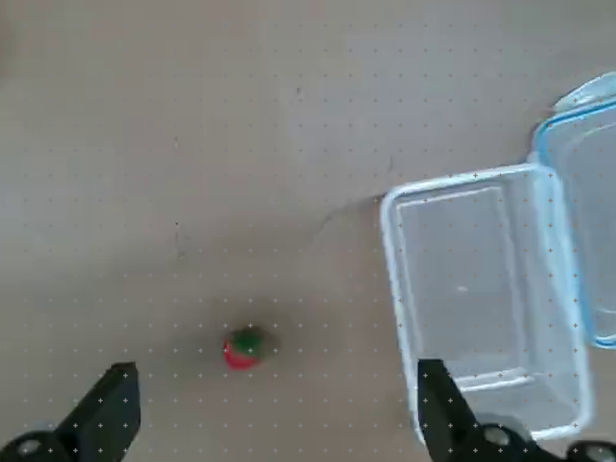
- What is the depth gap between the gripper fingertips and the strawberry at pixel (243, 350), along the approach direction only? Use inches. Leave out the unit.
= 9
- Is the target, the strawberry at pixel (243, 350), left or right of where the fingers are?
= left
